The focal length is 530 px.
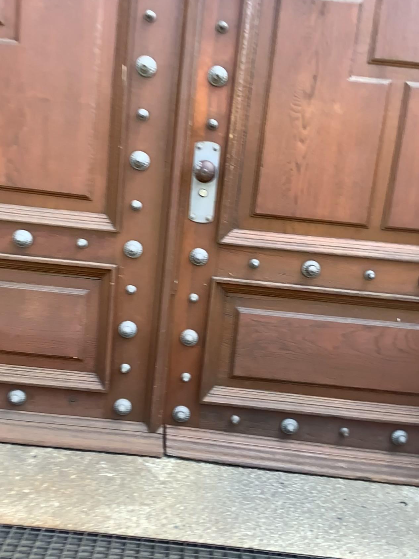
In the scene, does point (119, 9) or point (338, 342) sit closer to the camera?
point (119, 9)

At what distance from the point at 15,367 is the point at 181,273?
72cm

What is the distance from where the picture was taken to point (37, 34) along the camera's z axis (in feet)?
5.70

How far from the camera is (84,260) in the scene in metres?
1.88

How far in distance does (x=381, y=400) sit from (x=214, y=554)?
0.85 m

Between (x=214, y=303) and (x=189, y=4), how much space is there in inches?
39.8

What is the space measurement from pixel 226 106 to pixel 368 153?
510 millimetres

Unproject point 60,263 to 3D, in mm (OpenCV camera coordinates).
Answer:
(-533, -58, 1889)

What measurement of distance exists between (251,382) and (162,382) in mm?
330

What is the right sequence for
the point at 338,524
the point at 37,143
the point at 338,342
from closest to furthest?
the point at 338,524, the point at 37,143, the point at 338,342

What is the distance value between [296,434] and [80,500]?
31.6 inches

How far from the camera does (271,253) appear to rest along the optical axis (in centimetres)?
188

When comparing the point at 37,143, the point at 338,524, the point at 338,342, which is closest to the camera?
the point at 338,524

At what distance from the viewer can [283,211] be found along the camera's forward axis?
6.08ft

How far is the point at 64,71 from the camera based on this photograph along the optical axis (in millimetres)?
1760

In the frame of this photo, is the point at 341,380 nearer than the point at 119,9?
No

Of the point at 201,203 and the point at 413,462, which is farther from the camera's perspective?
the point at 413,462

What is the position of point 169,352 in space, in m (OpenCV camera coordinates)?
(-0.14, 0.27, 1.93)

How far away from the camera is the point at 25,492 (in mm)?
1651

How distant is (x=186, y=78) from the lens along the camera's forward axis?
5.77ft

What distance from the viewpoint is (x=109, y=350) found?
6.43 feet

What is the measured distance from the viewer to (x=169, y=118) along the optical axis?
179 cm

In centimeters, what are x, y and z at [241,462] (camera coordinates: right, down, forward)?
(12, 66, 194)
